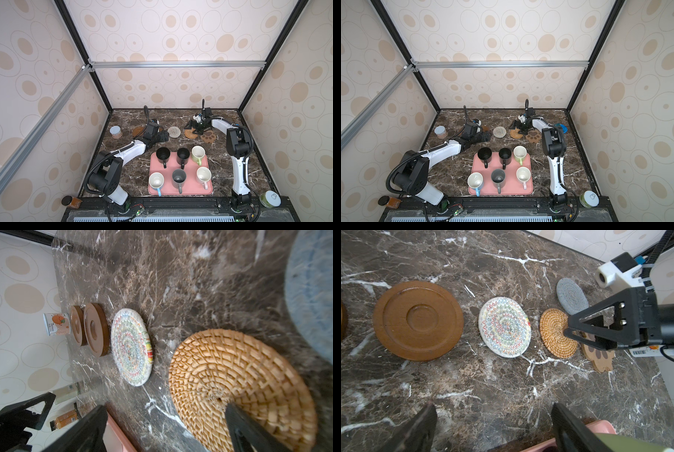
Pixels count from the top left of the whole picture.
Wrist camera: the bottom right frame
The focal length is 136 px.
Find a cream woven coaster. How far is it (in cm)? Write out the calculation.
Location: (504, 328)
Opposite edges: (492, 298), (517, 356)
Size in the image = sqrt((517 - 492)^2 + (356 - 298)^2) = 63 px
Actual size: about 10.7 cm
Distance from the camera = focal length * actual size / size in the image = 136 * 10.7 / 63 = 23.1 cm
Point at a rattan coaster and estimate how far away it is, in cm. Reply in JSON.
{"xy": [553, 333], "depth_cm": 28.8}
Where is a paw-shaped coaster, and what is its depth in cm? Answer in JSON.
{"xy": [600, 357], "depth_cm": 32.8}
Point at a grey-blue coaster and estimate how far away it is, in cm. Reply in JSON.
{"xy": [571, 296], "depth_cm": 35.1}
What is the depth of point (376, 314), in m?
0.166
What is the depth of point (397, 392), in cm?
16.3
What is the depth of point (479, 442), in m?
0.183
